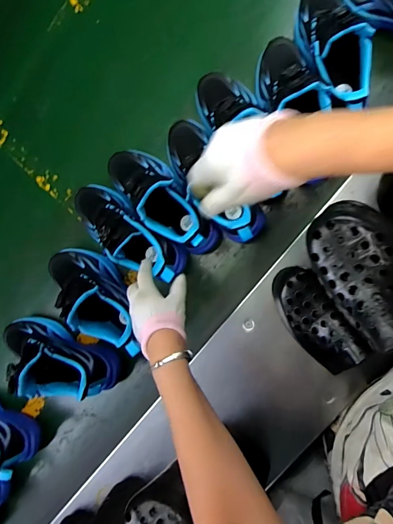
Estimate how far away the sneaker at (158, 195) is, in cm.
53.3
